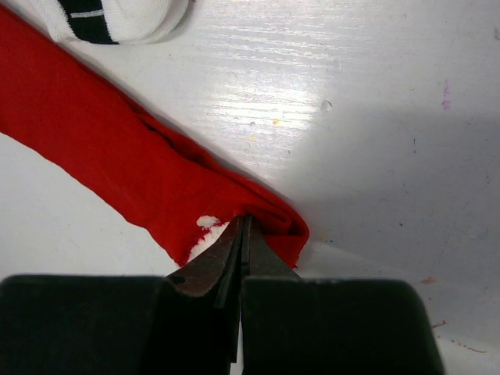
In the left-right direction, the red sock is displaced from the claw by 0.050 m to the left.
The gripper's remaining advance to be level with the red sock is 0.027 m.
